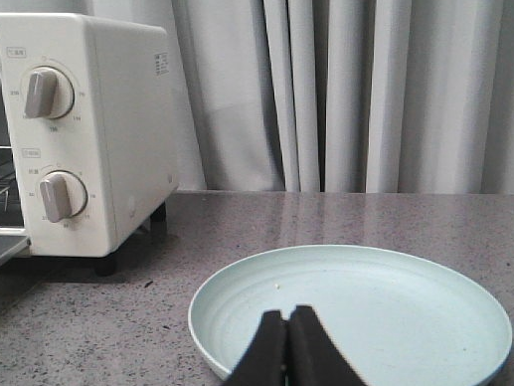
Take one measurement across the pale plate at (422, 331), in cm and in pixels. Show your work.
Actual size ≈ 19.3 cm
Edge pixels: (198, 289), (505, 359)
Size in pixels = √((505 - 198)² + (359 - 289)²) = 315 px
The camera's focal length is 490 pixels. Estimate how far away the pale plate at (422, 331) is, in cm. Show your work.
Depth = focal length · actual size / size in pixels = 490 · 19.3 / 315 = 30.0 cm
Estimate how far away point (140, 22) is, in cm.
60.8
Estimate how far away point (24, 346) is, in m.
0.314
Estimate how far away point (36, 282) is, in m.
0.400
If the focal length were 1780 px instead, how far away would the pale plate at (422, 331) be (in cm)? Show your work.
Depth = focal length · actual size / size in pixels = 1780 · 19.3 / 315 = 109.1 cm
